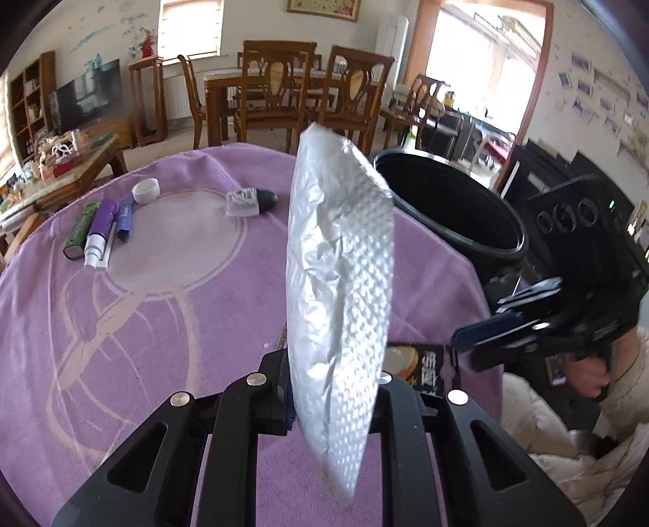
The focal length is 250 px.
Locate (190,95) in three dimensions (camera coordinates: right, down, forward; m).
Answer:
(-1.028, -1.398, 1.439)

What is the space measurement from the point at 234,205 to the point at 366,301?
208 mm

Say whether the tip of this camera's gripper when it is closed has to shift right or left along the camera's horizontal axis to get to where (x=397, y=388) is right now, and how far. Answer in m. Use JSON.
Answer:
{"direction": "right", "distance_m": 0.025}

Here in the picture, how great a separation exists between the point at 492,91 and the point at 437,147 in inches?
77.46

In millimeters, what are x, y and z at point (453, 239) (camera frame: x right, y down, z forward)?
(133, -30, 221)

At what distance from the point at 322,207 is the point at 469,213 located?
18.39 inches

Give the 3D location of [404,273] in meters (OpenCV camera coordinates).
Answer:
(0.068, 0.002, 0.192)

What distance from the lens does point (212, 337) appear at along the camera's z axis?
148mm

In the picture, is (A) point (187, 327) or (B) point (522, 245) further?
(B) point (522, 245)

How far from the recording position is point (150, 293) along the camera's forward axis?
158 mm

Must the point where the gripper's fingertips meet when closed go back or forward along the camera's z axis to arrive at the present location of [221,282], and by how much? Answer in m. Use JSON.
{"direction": "forward", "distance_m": 0.045}

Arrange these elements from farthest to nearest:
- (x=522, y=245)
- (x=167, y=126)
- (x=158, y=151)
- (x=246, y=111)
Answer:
(x=167, y=126), (x=158, y=151), (x=246, y=111), (x=522, y=245)

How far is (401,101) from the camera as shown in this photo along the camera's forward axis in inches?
100.89

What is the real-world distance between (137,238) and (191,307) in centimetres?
10.6

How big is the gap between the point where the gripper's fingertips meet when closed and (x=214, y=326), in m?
0.07

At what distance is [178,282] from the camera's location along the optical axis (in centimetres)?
17.0

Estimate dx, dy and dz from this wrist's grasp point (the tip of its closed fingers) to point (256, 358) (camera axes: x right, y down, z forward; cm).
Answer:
(-3.8, 1.9, 1.3)

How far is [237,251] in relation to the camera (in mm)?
197

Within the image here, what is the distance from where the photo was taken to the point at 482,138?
2526 millimetres

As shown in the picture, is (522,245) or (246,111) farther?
(246,111)

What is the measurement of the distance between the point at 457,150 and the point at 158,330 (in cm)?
357.1

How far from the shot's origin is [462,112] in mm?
2295

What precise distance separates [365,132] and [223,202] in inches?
73.12

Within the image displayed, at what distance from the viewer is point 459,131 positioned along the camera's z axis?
7.927 feet

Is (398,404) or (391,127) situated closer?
(398,404)

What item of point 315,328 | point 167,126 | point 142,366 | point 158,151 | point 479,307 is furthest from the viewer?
point 167,126

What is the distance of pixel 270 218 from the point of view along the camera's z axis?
0.747ft
